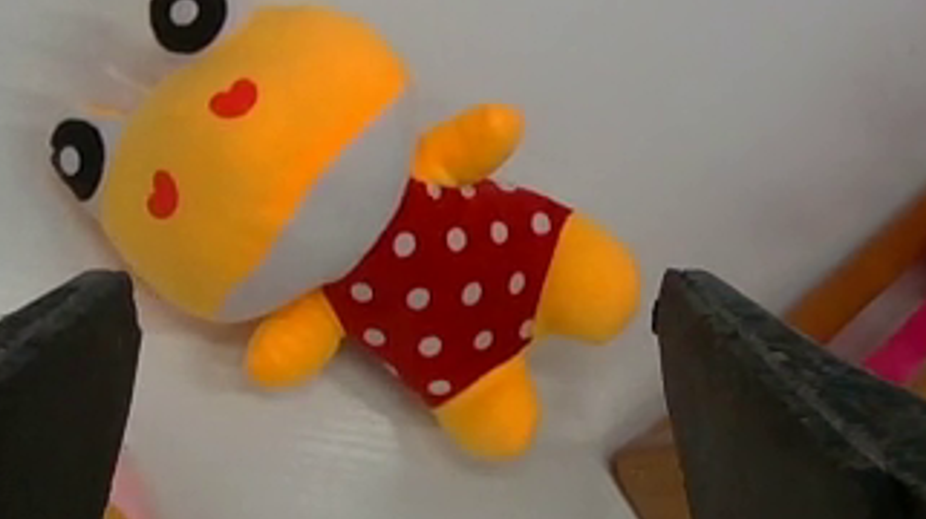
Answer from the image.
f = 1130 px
the yellow-orange stuffed toy @ (275, 191) offset left or right	Left 5 centimetres
end effector to the yellow-orange stuffed toy @ (275, 191) axial	14 centimetres
